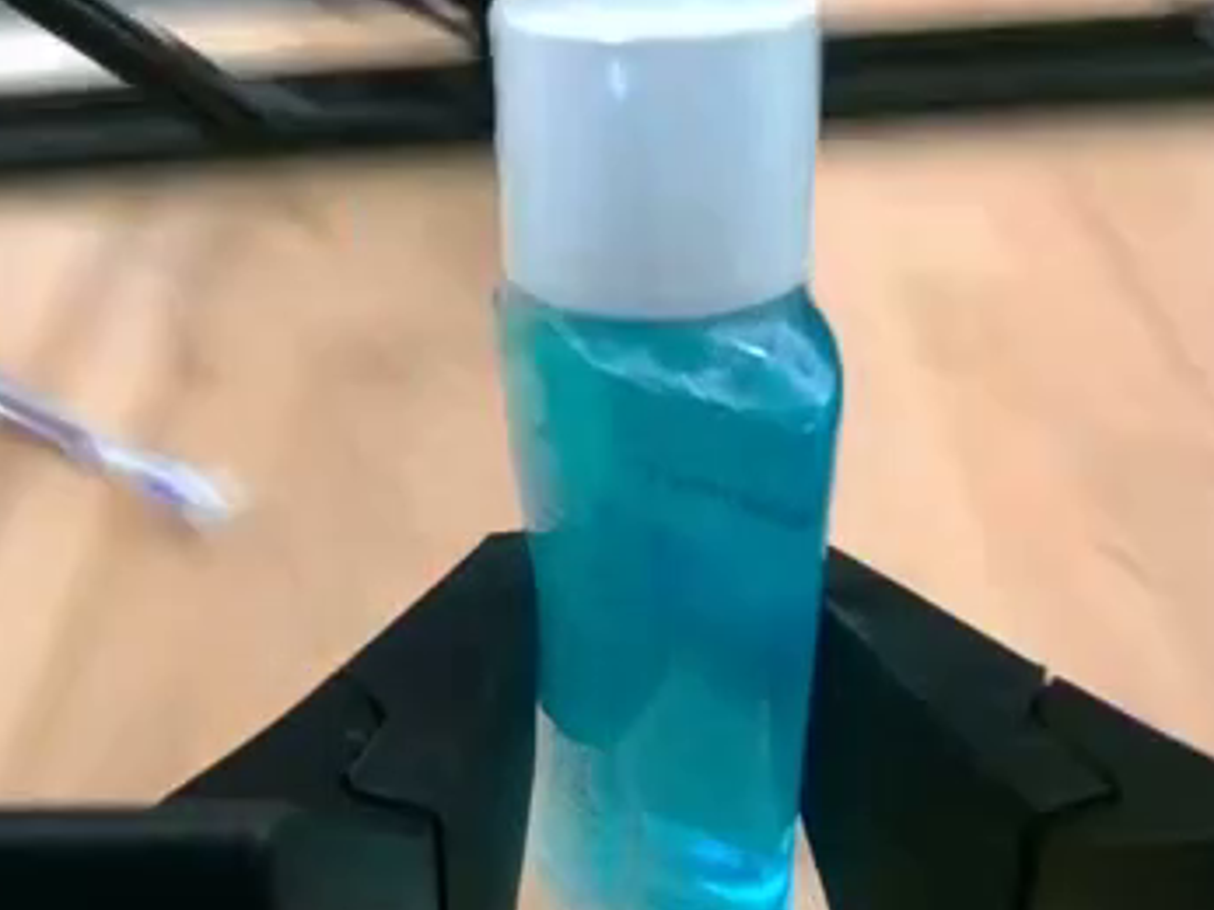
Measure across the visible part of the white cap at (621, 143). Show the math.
Physical size ~ 2.2 cm
Edge pixels: (498, 143), (816, 143)
Size in pixels = 816 - 498 = 318 px
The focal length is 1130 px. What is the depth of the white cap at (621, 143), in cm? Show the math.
Depth = focal length * physical size / size in pixels = 1130 * 2.2 / 318 = 7.8 cm
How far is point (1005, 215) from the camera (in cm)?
46.6
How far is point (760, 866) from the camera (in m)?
0.093
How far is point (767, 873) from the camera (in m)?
0.093
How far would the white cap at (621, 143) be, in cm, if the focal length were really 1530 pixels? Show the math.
Depth = focal length * physical size / size in pixels = 1530 * 2.2 / 318 = 10.6 cm
